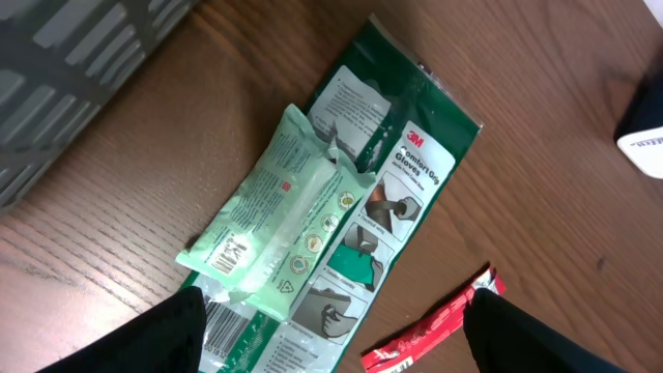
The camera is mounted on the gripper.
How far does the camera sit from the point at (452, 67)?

11.7 in

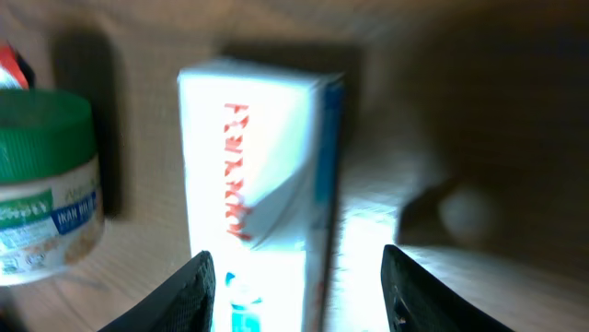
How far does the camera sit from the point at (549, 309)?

3.4 in

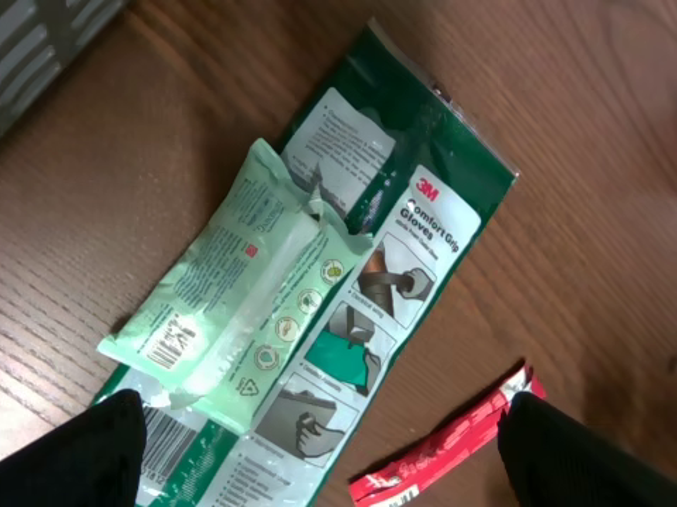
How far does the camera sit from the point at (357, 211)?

10.2 in

